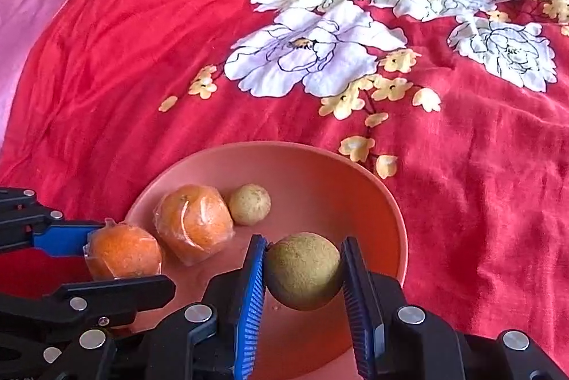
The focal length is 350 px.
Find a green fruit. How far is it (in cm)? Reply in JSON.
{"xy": [302, 265], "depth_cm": 10.6}
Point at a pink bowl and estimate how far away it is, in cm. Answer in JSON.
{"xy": [305, 376], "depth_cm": 11.8}
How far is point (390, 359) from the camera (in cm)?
6.9
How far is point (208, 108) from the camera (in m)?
0.263
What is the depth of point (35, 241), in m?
0.133
